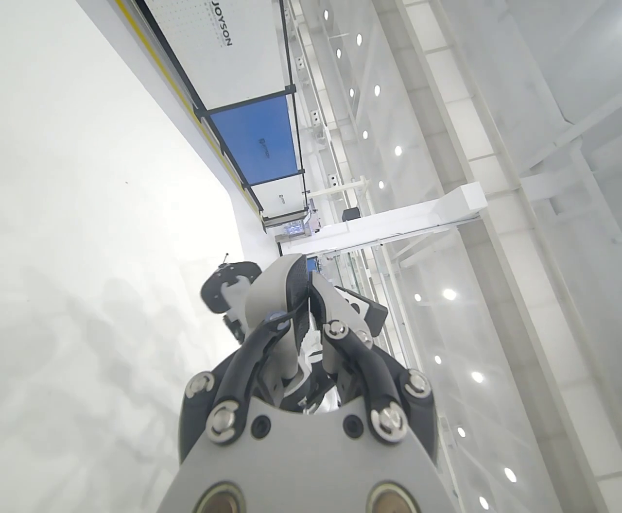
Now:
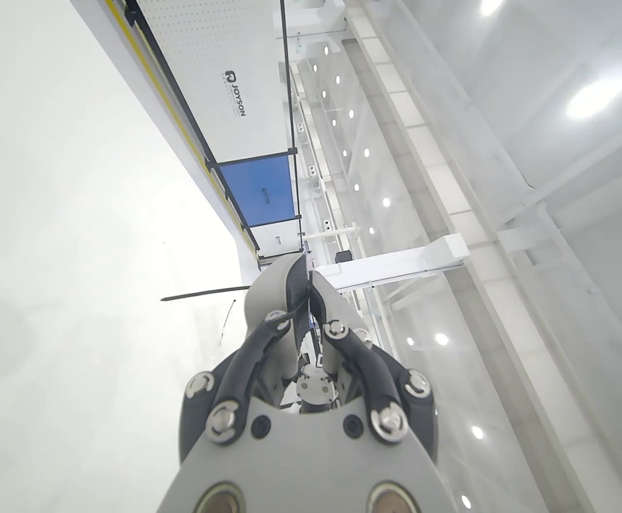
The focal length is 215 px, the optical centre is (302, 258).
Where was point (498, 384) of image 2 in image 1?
[502, 334]
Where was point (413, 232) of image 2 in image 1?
[427, 183]
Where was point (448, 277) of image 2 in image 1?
[462, 231]
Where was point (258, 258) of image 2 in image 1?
[262, 219]
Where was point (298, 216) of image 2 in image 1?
[301, 171]
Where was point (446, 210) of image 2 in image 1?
[465, 155]
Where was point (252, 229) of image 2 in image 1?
[254, 188]
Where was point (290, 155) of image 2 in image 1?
[289, 95]
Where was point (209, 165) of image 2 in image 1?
[198, 114]
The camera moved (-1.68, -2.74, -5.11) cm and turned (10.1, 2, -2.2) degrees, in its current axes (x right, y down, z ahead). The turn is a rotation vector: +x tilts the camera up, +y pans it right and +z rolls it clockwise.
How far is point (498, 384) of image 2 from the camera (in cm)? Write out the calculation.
Match in image 1: (502, 334)
Lens distortion: small
Without the rotation = (502, 334) rotated by (-10.1, -2, 2.2) degrees = (501, 385)
Disparity in x = 501 - 498 = 3 px, too small to triangulate
Depth ≈ 272.9 cm
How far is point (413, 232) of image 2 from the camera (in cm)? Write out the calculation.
Match in image 1: (427, 183)
Lens distortion: small
Without the rotation = (427, 183) rotated by (-10.1, -2, 2.2) degrees = (414, 229)
Disparity in y = 229 - 232 = -3 px, too small to triangulate
Depth ≈ 365.2 cm
